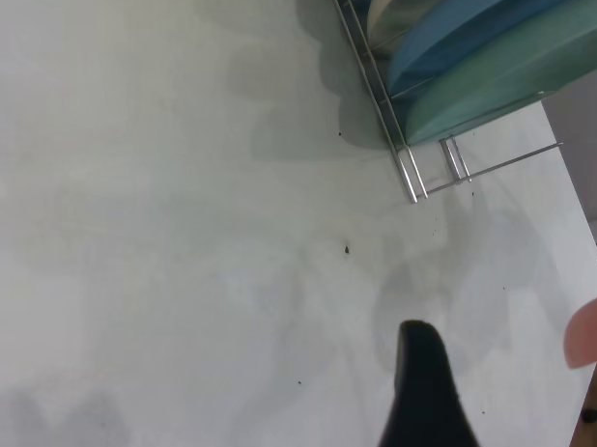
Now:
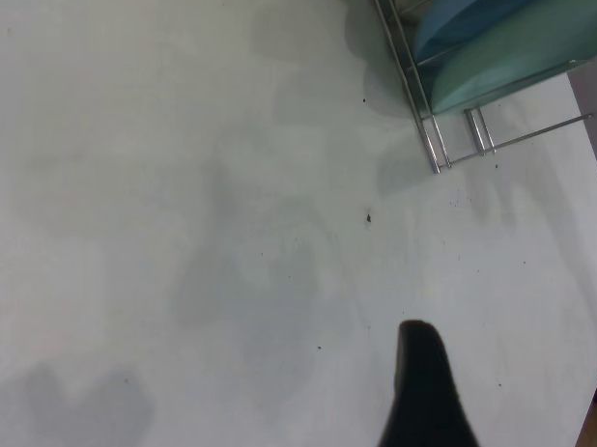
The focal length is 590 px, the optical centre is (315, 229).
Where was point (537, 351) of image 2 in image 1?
[519, 377]
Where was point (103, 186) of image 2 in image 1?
[76, 227]
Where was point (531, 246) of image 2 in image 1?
[510, 272]
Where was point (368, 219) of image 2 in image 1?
[346, 251]
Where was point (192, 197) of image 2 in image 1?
[167, 235]
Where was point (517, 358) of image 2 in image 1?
[499, 385]
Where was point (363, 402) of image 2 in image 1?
[345, 436]
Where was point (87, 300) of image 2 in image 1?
[59, 343]
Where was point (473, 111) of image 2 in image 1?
[448, 141]
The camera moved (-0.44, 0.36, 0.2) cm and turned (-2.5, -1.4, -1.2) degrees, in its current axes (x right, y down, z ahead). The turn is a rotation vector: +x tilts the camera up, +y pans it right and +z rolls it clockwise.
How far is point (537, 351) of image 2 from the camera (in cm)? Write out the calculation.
In image 1: (519, 377)
Lens distortion: small
With the camera's turn undone = (519, 377) rotated by (2.5, 1.4, 1.2) degrees = (530, 355)
Disparity in x = 530 - 537 = -7 px, too small to triangulate
Estimated depth ≈ 47.7 cm
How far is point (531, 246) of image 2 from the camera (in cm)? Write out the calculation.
In image 1: (510, 272)
Lens distortion: small
With the camera's turn undone = (510, 272) rotated by (2.5, 1.4, 1.2) degrees = (525, 251)
Disparity in x = 525 - 531 = -6 px, too small to triangulate
Estimated depth ≈ 51.3 cm
